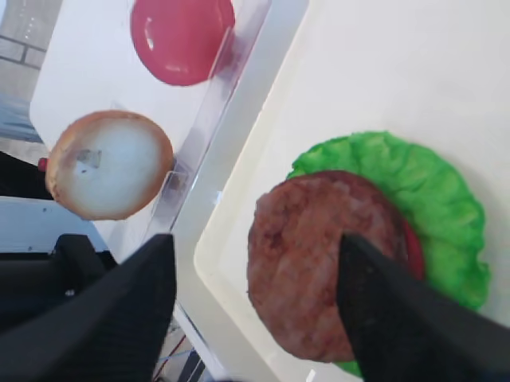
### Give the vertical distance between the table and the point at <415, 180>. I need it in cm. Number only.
2.1

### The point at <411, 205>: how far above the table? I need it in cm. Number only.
2.0

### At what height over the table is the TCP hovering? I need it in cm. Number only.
11.1

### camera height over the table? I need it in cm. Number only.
20.2

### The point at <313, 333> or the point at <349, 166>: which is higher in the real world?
point at <313, 333>

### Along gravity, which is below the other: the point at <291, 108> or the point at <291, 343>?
point at <291, 108>

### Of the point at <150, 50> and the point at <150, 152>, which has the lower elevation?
point at <150, 152>

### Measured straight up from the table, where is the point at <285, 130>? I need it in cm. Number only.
0.0

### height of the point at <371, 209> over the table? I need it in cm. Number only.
4.4

